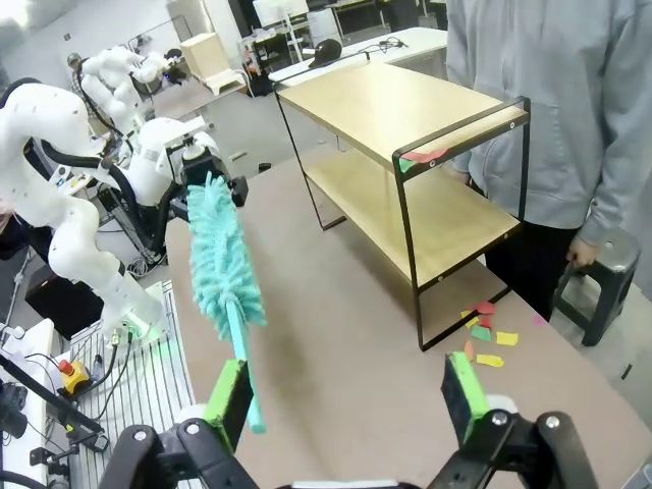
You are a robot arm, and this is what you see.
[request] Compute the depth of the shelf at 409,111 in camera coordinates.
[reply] It's roughly 443 millimeters from the lens.
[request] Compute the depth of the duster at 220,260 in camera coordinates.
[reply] It's roughly 427 millimeters from the lens.
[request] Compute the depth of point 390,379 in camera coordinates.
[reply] It's roughly 558 millimeters from the lens.
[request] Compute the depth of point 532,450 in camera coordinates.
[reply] It's roughly 83 millimeters from the lens.
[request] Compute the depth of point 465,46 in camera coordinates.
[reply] It's roughly 709 millimeters from the lens.
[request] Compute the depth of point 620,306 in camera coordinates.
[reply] It's roughly 1190 millimeters from the lens.
